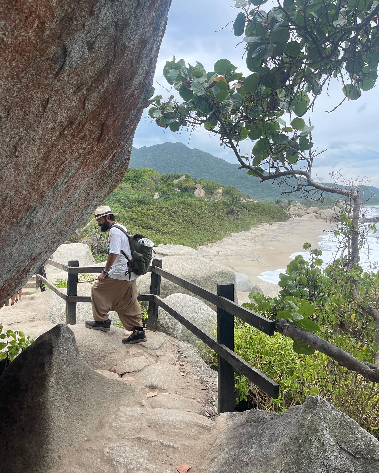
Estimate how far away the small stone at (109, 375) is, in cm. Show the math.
Edges: (95, 370), (120, 378)
Real size: about 27.3 cm
Size in pixels = sqrt((120 - 95)^2 + (378 - 370)^2) = 26 px
Focal length: about 340 px
Distance from the camera = focal length * real size / size in pixels = 340 * 27.3 / 26 = 357.0 cm
